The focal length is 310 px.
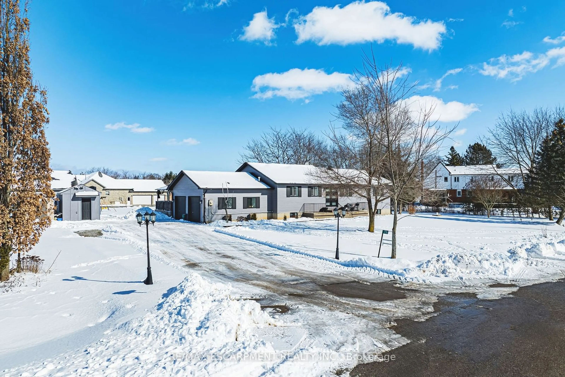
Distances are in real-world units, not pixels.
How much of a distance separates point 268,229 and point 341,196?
6.05 metres

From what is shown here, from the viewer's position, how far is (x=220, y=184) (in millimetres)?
29141

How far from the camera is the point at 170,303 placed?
7.15m

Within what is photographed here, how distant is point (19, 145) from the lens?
1028 cm

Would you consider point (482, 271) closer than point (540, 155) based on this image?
Yes

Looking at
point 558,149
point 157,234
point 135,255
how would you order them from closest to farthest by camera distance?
point 135,255 < point 157,234 < point 558,149

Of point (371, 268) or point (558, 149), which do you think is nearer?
point (371, 268)

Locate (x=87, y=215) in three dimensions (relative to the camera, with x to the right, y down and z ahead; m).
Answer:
(-19.02, 2.62, 30.38)

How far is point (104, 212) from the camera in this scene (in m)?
39.6

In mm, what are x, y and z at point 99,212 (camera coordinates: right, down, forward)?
(-18153, 2407, 30922)

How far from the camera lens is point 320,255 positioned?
14.0m

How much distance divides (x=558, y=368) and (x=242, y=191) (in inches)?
1040

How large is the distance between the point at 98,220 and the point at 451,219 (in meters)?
34.5

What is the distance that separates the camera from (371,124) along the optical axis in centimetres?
1911

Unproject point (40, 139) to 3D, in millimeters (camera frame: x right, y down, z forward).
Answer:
(-8359, -1678, 10781)

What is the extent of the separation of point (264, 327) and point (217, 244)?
11.2 meters

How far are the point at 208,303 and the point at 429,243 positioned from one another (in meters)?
14.3

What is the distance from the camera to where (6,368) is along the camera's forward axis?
15.7 ft

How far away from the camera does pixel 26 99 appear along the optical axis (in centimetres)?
1052

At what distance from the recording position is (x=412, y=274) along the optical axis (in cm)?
1075

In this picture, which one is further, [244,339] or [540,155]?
[540,155]

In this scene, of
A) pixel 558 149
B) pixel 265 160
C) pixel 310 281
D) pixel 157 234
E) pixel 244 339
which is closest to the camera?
pixel 244 339

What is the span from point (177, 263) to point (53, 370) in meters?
8.22
